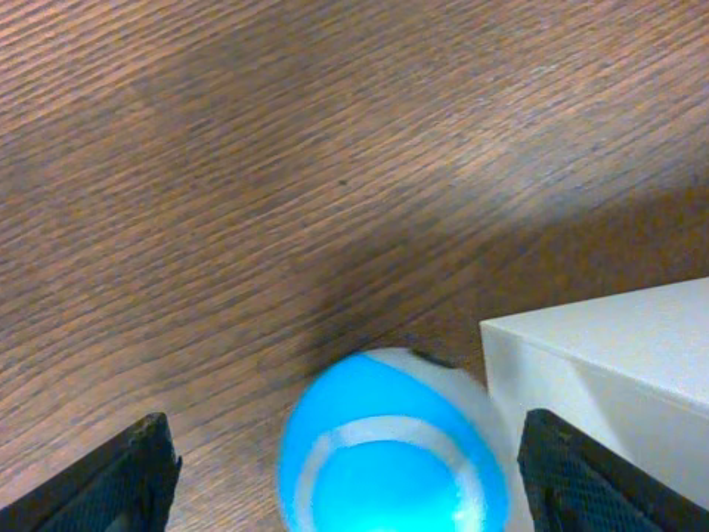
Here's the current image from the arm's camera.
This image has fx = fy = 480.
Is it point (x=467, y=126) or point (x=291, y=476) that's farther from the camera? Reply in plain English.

My answer is point (x=467, y=126).

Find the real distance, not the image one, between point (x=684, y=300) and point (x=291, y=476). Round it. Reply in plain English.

About 13 centimetres.

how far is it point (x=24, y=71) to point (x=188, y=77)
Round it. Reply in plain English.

About 4 centimetres apart.

